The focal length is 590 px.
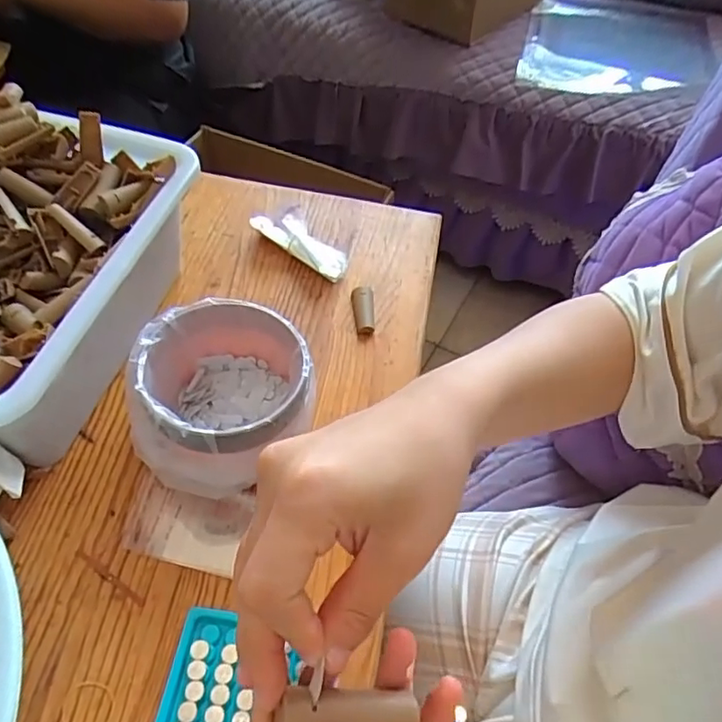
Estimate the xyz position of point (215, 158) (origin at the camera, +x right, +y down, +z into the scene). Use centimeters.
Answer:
(-28.3, -39.3, 116.5)

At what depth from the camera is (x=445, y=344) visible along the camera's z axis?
1228 mm

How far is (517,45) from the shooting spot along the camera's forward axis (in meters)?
1.065

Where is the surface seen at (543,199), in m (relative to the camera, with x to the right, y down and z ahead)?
(0.317, -0.279, 1.054)

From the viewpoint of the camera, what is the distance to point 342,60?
3.518ft

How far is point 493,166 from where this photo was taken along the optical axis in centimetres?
106.4

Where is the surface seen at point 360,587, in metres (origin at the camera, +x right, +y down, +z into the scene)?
(0.000, 0.078, 0.202)

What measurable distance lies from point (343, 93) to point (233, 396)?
85.5cm

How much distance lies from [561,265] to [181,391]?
92.5 cm

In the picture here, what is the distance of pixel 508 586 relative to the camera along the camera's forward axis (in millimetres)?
448

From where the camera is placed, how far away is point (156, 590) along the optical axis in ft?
1.269

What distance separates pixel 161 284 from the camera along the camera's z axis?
53.9cm

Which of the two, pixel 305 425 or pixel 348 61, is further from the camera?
pixel 348 61

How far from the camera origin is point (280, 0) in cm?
119.0

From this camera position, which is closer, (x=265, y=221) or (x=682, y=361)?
(x=682, y=361)

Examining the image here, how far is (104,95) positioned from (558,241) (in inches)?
33.58

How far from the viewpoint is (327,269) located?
1.872 ft

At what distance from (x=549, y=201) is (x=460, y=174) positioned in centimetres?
16.3

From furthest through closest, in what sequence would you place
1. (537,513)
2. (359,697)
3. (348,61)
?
(348,61) > (537,513) > (359,697)

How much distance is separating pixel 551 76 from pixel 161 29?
652 mm

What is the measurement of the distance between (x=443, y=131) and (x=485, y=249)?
293mm

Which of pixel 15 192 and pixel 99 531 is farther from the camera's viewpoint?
pixel 15 192

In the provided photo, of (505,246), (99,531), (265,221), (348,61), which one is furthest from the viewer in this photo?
(505,246)
